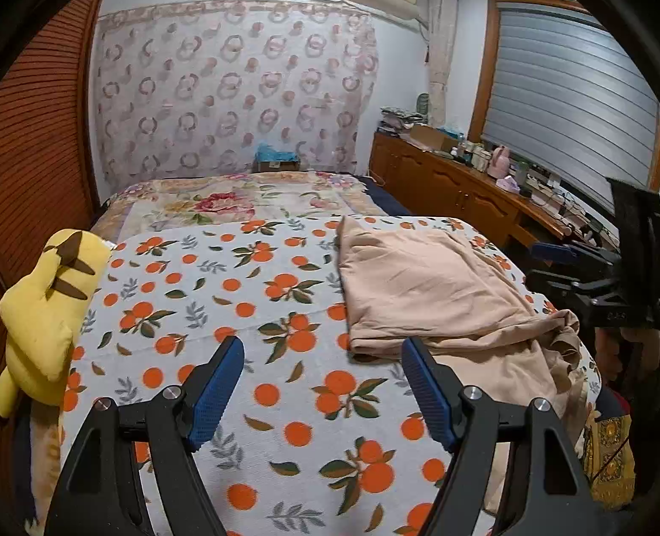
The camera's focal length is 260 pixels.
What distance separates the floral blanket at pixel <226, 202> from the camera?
39.8 inches
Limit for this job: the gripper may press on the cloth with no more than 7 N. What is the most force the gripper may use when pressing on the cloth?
It may press with no more than 7 N.
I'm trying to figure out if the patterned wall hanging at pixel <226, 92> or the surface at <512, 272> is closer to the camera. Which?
the surface at <512, 272>
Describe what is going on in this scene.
A gripper with two black fingers and blue pads reaches over a bed spread with printed fabric, where a crumpled cloth lies. A yellow plush toy sits on the left, and a cluttered wooden cabinet stands near the window on the right. Part of another black device and a person's hand show at the right edge.
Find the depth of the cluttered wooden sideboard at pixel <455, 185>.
54.7 inches
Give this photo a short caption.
Gripper above a bedroom bed
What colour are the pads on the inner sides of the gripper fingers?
Blue
